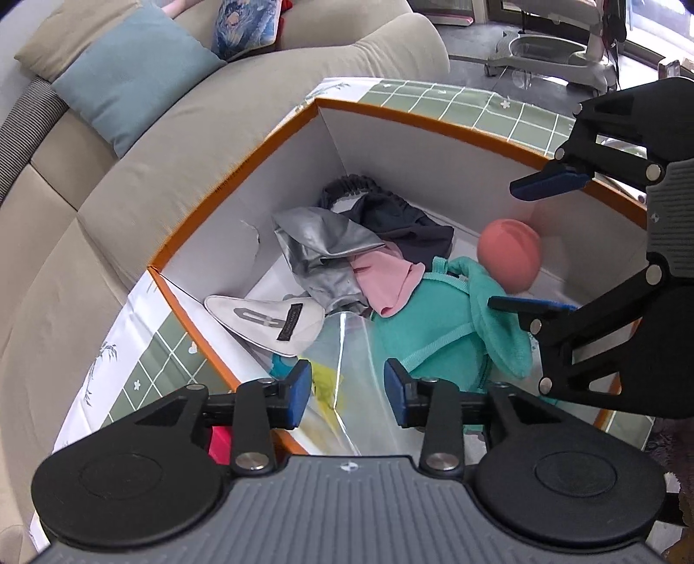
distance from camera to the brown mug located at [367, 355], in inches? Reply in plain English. I don't see the brown mug anywhere in the frame.
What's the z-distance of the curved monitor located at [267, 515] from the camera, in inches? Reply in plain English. I can't answer that: there isn't a curved monitor in the photo.
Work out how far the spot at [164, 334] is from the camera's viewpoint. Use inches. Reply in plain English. In this image, the depth of the spot at [164, 334] is roughly 12.9 inches.
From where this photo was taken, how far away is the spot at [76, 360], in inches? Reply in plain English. Looking through the camera, the spot at [76, 360] is about 14.8 inches away.
